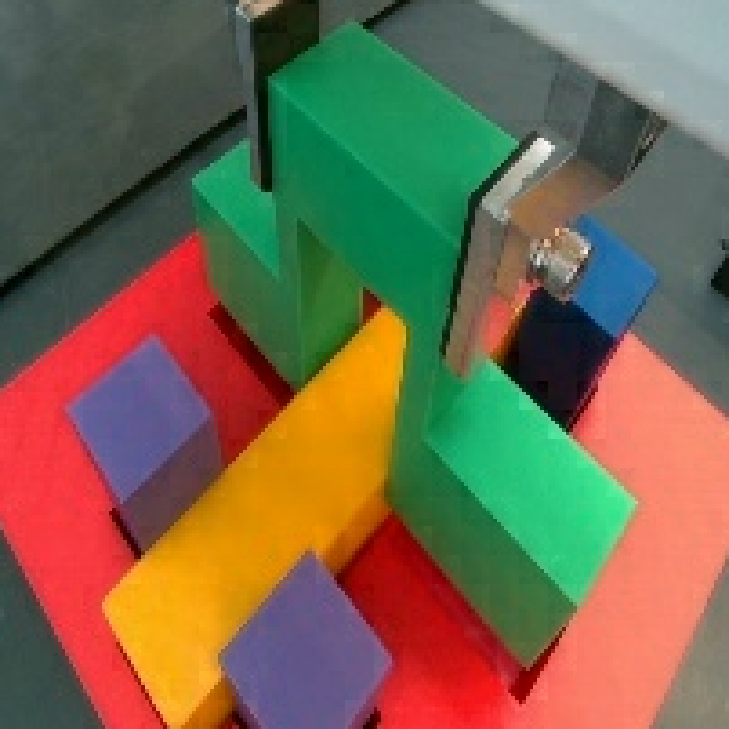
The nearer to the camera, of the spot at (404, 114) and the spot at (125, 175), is the spot at (404, 114).
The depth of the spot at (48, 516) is 196 millimetres.
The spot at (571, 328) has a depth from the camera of 192 millimetres.
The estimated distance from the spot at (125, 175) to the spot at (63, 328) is 81 millimetres.
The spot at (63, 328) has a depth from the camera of 295 millimetres.
